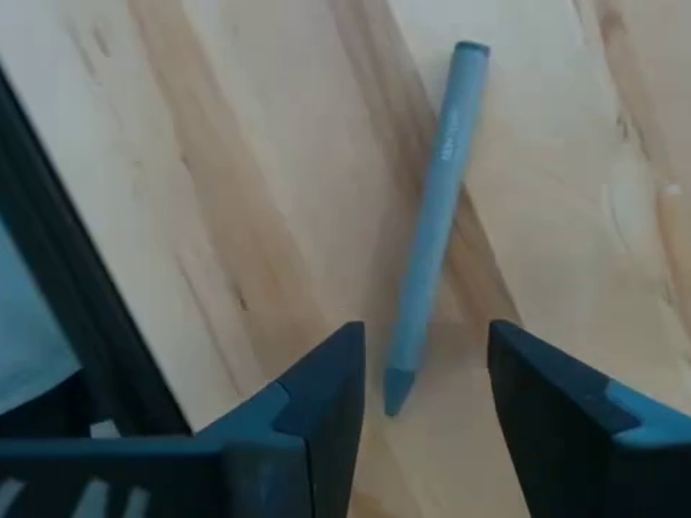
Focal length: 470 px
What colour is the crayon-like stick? Blue-grey
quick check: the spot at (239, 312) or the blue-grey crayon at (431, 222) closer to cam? blue-grey crayon at (431, 222)
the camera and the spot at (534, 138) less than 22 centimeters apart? Yes
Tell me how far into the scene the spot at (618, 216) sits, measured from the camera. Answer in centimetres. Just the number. 9.9
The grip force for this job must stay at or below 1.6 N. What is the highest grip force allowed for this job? The highest grip force allowed is 1.6 N.
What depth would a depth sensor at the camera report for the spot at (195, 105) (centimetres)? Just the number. 11.7
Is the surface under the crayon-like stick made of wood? Yes, the surface has a visible wood grain.
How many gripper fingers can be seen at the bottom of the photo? Two gripper fingers can be seen.
